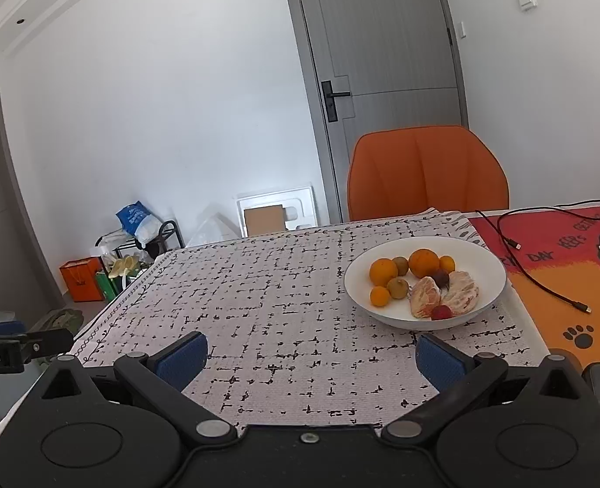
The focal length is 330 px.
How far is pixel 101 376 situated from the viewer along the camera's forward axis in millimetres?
76

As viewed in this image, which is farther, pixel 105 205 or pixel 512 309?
pixel 105 205

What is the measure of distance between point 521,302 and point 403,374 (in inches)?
6.93

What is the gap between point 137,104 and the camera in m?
1.80

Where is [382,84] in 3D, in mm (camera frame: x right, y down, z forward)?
(446, -880, 1608)

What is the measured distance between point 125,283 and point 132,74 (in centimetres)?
135.8

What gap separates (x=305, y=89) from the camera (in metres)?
1.68

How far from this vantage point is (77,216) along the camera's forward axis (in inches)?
85.72

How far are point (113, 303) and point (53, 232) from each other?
99.00 inches

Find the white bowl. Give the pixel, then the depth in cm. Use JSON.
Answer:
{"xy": [493, 265], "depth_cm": 36.5}

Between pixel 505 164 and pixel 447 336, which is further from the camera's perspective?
pixel 505 164

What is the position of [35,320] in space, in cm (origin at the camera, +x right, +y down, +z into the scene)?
(-226.1, 61.5, 203.2)

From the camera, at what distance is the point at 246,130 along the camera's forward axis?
1816 mm

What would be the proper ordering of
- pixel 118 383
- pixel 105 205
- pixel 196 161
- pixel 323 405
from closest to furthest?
pixel 118 383, pixel 323 405, pixel 196 161, pixel 105 205

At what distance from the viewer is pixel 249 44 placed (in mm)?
1600

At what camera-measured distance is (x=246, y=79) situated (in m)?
1.69

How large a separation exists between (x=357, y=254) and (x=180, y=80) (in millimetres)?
1767

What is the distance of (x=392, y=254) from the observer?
1.506 feet
